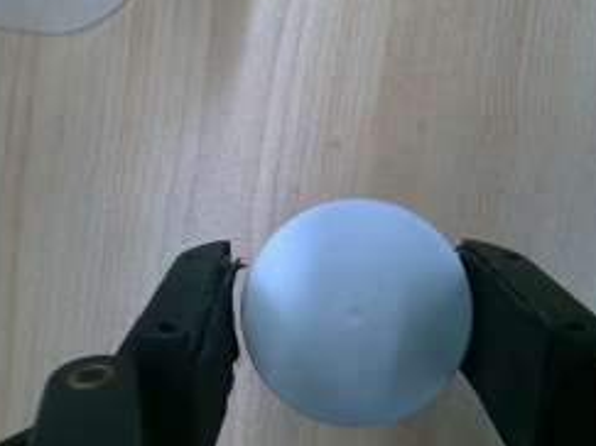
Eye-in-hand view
Q1. Not the length, the width: how wide is the white ball near 356,297?
[A] 7.4 cm [B] 3.8 cm
A1. B

